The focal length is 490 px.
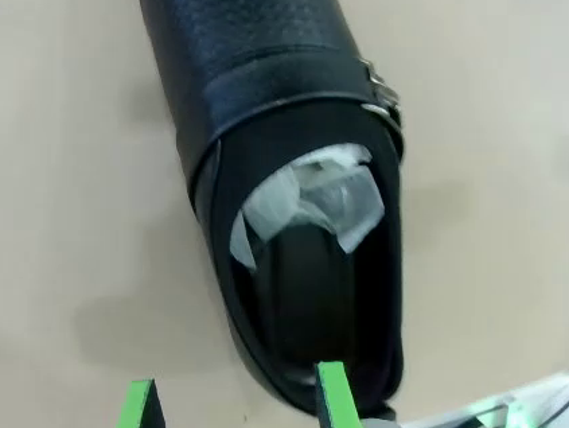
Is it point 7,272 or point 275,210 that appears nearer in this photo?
point 275,210

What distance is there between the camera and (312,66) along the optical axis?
0.516 feet

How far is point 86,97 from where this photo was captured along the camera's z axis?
21.5cm

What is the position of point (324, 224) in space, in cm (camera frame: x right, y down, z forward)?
(1.4, 0.3, 16.6)

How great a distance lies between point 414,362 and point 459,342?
0.108 feet

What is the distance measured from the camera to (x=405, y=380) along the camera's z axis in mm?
284

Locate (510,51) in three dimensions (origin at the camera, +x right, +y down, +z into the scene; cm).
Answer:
(13.8, -10.0, 26.5)

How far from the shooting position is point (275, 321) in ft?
0.538

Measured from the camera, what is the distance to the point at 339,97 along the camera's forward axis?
0.507 feet

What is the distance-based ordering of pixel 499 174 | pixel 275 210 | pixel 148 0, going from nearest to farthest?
pixel 275 210
pixel 148 0
pixel 499 174

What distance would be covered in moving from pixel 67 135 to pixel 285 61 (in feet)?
0.391

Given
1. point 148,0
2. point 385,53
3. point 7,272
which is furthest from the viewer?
point 385,53

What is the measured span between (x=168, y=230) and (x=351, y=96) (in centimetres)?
12.1

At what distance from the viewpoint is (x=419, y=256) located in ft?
0.888

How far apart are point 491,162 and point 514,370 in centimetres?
14.8

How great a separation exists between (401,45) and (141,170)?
15.0cm

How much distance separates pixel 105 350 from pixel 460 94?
240mm

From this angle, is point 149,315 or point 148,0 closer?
point 148,0

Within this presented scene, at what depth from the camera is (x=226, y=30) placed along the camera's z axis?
16.3 cm

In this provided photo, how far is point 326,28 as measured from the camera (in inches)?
6.66

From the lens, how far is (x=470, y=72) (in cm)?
26.1

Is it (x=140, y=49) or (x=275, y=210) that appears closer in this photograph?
(x=275, y=210)

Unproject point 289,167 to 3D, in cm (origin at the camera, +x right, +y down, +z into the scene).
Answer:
(0.2, -1.5, 15.2)
